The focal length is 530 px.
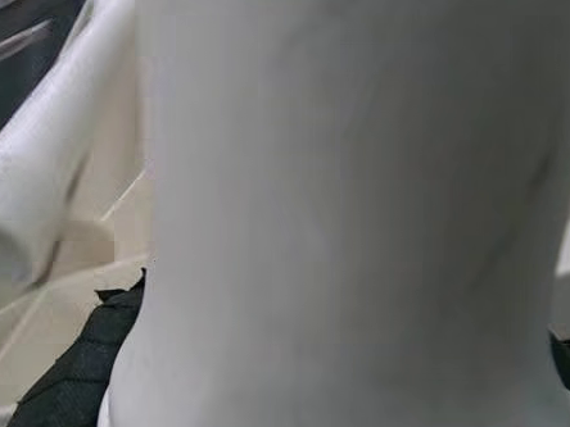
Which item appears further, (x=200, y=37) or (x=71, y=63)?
(x=71, y=63)

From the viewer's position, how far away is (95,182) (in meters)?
0.220

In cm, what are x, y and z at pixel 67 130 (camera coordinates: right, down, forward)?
(-9.0, -3.5, 21.6)

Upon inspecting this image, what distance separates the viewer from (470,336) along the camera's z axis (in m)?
0.057

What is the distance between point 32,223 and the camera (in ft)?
0.588

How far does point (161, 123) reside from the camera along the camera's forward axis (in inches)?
2.36

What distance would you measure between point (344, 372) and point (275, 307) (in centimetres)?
1.0

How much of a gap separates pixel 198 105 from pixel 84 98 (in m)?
0.205

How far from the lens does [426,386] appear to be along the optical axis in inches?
2.21

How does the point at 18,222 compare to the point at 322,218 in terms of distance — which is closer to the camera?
the point at 322,218

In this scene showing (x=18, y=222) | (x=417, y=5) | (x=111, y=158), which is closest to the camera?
(x=417, y=5)

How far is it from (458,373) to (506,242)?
1.5 centimetres

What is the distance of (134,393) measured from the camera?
61 mm

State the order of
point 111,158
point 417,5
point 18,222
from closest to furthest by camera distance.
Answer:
1. point 417,5
2. point 18,222
3. point 111,158

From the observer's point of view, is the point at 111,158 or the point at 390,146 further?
the point at 111,158

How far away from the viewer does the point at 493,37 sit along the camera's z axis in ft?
0.156

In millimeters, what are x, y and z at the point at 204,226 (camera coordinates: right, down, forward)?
(-9, 1, 57)

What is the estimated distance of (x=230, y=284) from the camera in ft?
0.184

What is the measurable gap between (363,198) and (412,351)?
0.018m

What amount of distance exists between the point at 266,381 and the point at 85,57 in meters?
0.249

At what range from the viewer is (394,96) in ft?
0.158

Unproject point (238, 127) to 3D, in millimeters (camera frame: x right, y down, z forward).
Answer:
(-5, -8, 52)

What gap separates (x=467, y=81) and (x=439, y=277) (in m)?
0.019
